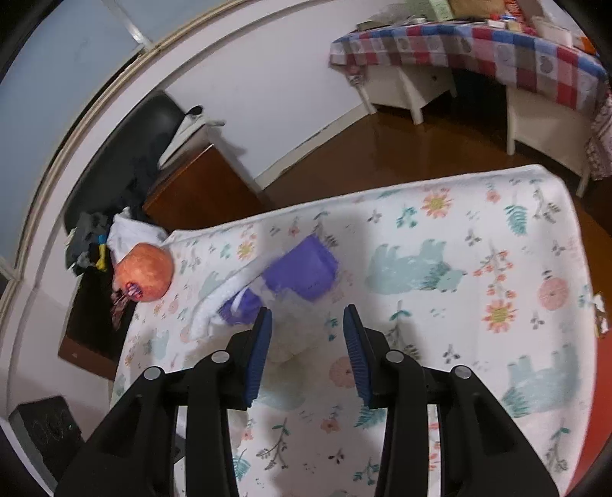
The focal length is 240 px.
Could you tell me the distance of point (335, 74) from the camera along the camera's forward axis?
3.432ft

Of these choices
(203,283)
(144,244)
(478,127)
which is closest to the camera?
(203,283)

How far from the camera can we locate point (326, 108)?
1164 mm

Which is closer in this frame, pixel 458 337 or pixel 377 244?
pixel 458 337

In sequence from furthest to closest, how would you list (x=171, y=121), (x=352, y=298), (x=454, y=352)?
(x=171, y=121) > (x=352, y=298) > (x=454, y=352)

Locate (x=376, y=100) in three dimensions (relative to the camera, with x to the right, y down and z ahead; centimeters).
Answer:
(40.6, -89.0, 113.9)

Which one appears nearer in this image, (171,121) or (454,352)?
(454,352)

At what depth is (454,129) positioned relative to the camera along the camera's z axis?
2.799 feet

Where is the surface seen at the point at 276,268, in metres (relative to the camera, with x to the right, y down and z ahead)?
(-0.021, 0.011, 0.161)

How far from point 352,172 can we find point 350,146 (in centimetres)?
23.2

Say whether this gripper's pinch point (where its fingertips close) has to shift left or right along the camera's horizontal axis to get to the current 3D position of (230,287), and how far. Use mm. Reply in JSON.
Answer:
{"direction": "left", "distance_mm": 58}

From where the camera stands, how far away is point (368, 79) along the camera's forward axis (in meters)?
1.02

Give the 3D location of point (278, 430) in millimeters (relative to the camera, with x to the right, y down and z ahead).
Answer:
(-19, 120, 124)

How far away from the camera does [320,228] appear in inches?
7.50

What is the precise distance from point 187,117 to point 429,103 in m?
1.23

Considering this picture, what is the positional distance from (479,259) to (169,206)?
45.6cm

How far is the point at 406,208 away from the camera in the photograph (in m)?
0.16

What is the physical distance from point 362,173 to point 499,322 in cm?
97.9

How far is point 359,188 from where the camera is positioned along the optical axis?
94.4 cm

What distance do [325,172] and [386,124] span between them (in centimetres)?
47.4

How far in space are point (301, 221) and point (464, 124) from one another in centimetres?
117.7

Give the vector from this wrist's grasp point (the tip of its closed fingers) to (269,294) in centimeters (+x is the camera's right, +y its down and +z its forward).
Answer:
(-2.6, -0.7, 2.7)

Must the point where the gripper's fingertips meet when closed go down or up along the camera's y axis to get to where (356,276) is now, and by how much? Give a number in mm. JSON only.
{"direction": "up", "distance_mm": 19}

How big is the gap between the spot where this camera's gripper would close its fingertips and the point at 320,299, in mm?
38

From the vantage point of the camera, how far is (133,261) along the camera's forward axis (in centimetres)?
23.9

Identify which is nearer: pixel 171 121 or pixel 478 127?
pixel 171 121

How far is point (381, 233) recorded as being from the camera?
16.3 centimetres
